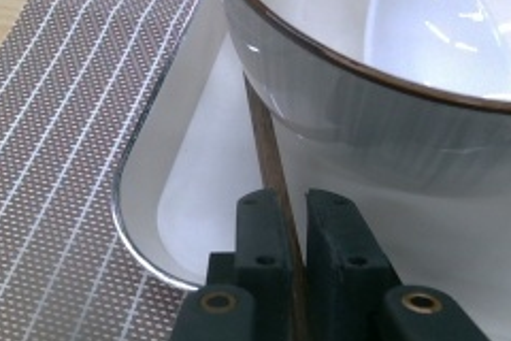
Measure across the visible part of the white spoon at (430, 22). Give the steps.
True span ≈ 3.6 cm
Opposite edges: (367, 22), (495, 22)
Span in pixels = 495 − 367 = 128 px
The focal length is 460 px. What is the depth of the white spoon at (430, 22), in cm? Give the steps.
Depth = focal length × true span ÷ span in pixels = 460 × 3.6 ÷ 128 = 12.9 cm
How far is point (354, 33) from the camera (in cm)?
13.0
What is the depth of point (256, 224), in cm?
8.8
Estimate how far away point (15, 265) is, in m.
0.13
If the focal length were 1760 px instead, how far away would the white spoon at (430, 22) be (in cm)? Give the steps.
Depth = focal length × true span ÷ span in pixels = 1760 × 3.6 ÷ 128 = 49.5 cm
